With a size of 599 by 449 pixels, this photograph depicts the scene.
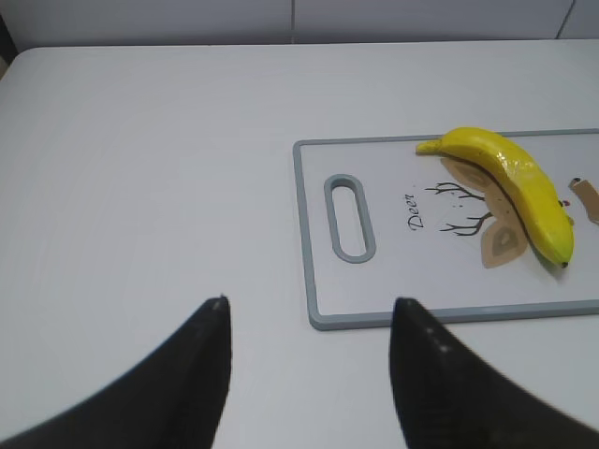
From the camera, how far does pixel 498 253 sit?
424mm

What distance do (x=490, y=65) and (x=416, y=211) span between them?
30.5 cm

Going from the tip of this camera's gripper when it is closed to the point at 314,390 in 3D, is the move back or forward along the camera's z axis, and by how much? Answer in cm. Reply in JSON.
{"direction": "forward", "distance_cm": 22.7}

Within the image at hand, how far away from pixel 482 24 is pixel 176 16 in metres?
0.442

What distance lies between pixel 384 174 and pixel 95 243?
11.69 inches

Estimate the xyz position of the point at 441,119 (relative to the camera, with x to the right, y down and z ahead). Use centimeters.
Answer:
(16.9, -11.2, 55.9)

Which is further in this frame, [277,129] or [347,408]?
[277,129]

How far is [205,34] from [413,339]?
0.667 m

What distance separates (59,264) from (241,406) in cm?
21.8

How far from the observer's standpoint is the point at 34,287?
40.7cm

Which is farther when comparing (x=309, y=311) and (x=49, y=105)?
(x=49, y=105)

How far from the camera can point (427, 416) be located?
0.300 ft

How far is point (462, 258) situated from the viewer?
16.54 inches

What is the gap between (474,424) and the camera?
69 mm

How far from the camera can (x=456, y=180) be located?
486 millimetres

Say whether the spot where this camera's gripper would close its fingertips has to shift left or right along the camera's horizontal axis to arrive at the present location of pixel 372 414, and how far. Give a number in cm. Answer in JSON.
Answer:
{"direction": "right", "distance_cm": 4.9}

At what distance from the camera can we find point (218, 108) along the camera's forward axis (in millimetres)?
578

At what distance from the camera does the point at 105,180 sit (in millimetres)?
495

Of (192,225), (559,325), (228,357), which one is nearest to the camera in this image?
(228,357)

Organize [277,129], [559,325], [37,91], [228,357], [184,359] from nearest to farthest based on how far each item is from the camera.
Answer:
[184,359], [228,357], [559,325], [277,129], [37,91]

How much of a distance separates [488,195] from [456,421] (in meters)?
0.431

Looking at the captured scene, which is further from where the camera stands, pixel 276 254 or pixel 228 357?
pixel 276 254

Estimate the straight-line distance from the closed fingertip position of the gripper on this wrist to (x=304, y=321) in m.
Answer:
0.271

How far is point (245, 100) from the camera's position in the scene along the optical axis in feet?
1.930

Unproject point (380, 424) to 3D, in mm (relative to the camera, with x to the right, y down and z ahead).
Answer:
(56, 152, 331)

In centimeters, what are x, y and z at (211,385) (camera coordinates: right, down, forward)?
(-1.9, 3.7, 9.8)

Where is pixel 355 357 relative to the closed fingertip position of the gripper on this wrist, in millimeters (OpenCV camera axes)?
(40, 84, 244)
